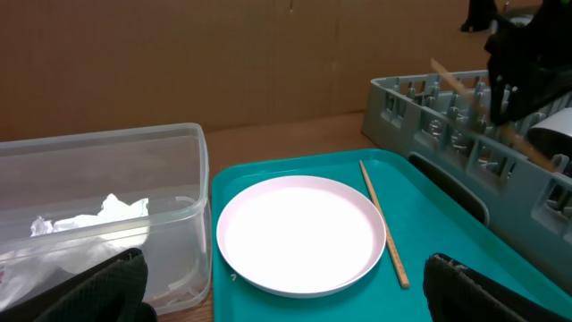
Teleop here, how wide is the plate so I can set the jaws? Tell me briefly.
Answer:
About 181 mm, judging by the image.
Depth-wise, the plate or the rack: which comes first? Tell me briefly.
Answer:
I'd say the plate.
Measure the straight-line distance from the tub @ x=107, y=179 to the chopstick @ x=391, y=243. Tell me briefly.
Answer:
Around 353 mm, point to point.
